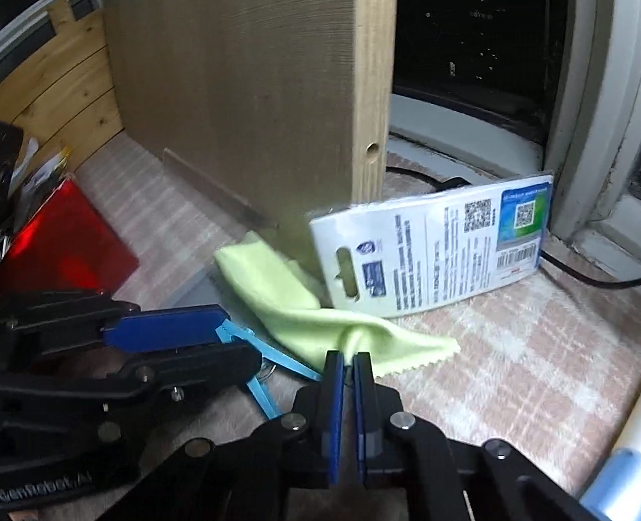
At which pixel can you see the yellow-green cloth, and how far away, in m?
(306,316), 0.128 m

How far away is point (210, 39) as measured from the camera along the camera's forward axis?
123mm

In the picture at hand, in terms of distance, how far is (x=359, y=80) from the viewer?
0.269ft

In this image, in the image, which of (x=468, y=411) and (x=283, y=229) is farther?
(x=283, y=229)

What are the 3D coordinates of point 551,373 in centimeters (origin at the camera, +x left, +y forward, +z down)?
(-10.1, 10.2, 4.9)

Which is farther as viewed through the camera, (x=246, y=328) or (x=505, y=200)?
(x=246, y=328)

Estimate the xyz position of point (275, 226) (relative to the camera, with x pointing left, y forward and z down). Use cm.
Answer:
(2.5, 16.8, -1.9)

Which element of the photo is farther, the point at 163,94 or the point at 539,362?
the point at 163,94

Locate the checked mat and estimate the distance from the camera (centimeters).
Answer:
(523, 346), 11.4 centimeters

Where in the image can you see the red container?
[63,245]

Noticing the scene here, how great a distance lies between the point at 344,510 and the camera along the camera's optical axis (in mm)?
91

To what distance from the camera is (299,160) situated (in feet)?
0.40

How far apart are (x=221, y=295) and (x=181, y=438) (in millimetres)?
81

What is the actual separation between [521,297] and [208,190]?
0.724 feet

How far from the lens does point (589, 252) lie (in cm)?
13.0

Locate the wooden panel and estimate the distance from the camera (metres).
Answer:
(256, 68), 0.111 metres

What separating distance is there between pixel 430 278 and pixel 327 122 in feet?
0.25

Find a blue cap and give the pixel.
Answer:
(629, 493)

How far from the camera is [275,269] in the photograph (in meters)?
0.15

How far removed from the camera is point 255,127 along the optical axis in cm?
13.4

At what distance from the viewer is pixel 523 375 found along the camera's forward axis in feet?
0.35

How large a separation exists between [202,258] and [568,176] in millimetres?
222
